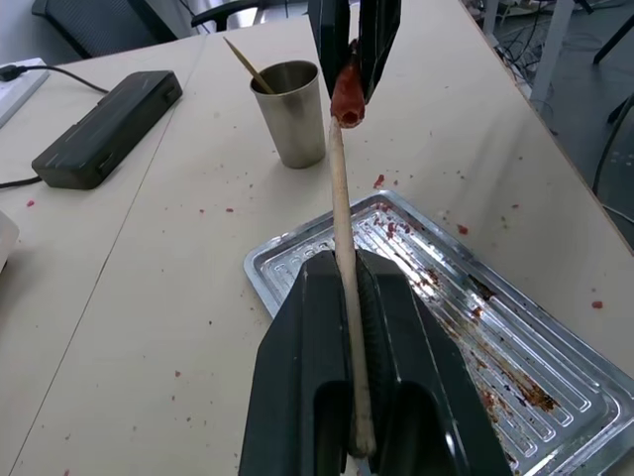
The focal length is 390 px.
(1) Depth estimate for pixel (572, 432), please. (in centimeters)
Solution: 18.6 centimeters
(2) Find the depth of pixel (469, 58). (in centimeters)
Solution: 47.1 centimeters
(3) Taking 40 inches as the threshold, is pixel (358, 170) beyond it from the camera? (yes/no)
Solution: No
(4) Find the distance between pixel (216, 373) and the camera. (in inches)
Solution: 10.0 inches
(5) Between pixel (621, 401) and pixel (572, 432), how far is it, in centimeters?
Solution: 2.9 centimeters
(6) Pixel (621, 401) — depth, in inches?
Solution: 7.4 inches
